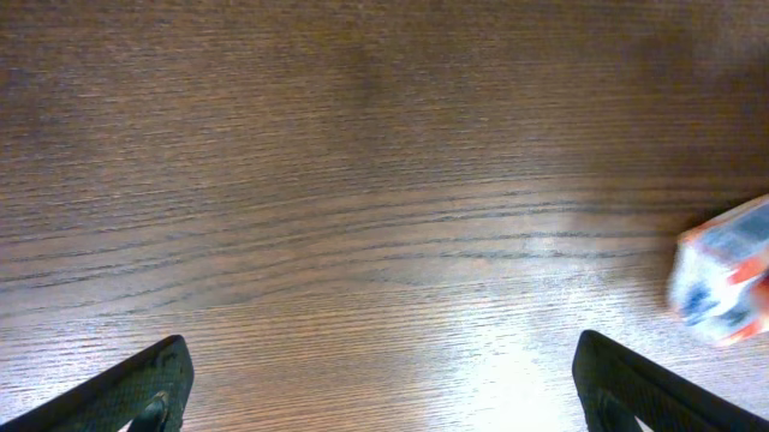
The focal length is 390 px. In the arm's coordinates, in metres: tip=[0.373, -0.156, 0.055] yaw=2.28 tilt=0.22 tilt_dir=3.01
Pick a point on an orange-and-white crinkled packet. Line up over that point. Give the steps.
Orange-and-white crinkled packet: pixel (719, 277)
Going straight down, the gripper lands at: (357, 253)
Offset right in the picture ≈ 0.170 m
Offset up in the picture ≈ -0.020 m
Picture right, in the arm's axes = (cos(yaw), sin(yaw)) = (cos(2.28), sin(2.28)) = (-0.651, 0.759)
Picture up, in the arm's axes = (-sin(yaw), cos(yaw)) = (-0.759, -0.651)
Move = offset right × picture right + offset up × picture up = 0.170 × (-0.651, 0.759) + (-0.020) × (-0.759, -0.651) = (-0.095, 0.142) m
New position = tip + move = (0.373, -0.156) + (-0.095, 0.142) = (0.278, -0.014) m
Distance to move = √((-0.095)² + 0.142²) = 0.171 m
Lined up to begin with (within 0.02 m)? 0.171 ≥ 0.02, so no
